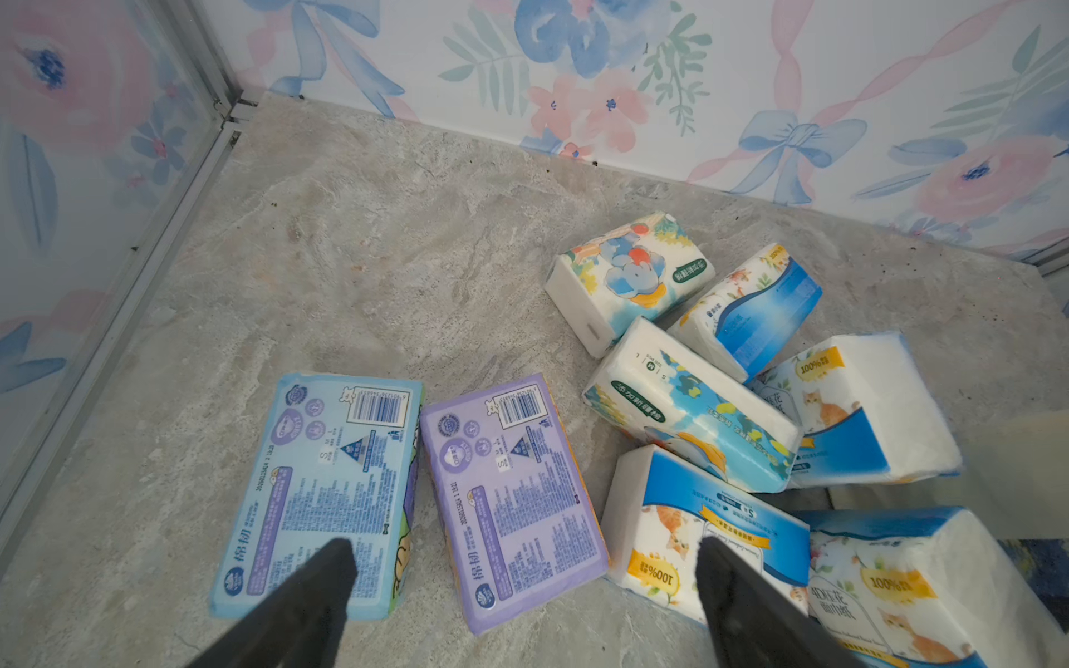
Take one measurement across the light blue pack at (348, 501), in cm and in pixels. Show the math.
Real size ≈ 9.9 cm
Opposite edges: (244, 493), (412, 507)
Size in the image = sqrt((412 - 244)^2 + (507 - 493)^2) = 169 px
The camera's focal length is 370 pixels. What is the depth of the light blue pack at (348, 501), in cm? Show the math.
Depth = focal length * real size / size in the image = 370 * 9.9 / 169 = 21.7 cm
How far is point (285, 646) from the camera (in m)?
0.069
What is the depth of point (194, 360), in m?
0.301
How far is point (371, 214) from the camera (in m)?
0.385
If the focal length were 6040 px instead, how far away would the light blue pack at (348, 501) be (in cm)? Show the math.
Depth = focal length * real size / size in the image = 6040 * 9.9 / 169 = 353.8 cm
